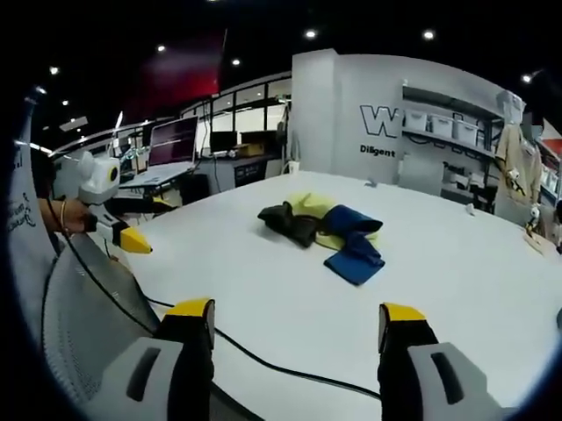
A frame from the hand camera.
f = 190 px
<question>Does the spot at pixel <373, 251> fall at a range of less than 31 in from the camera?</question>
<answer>yes</answer>
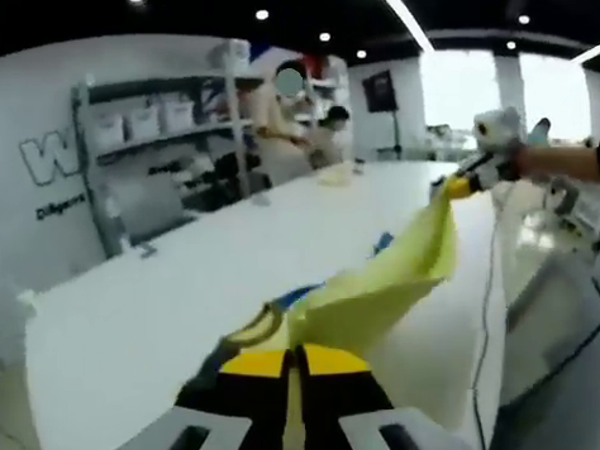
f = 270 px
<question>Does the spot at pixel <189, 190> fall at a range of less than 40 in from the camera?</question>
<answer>no</answer>
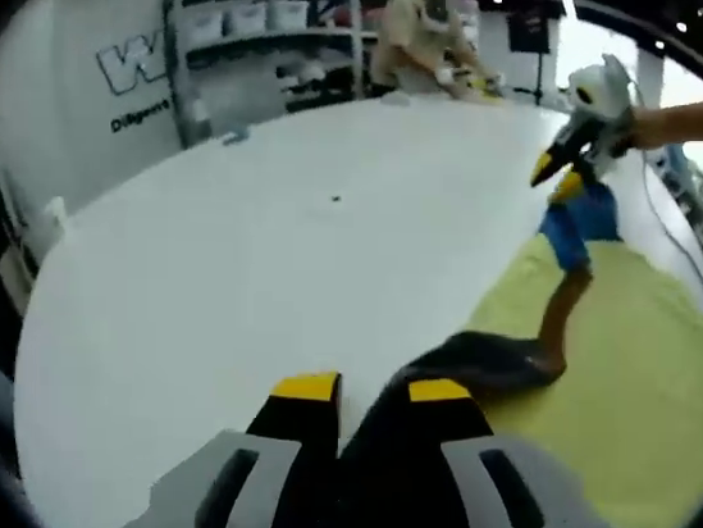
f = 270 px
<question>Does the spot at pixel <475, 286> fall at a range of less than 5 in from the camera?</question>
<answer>no</answer>
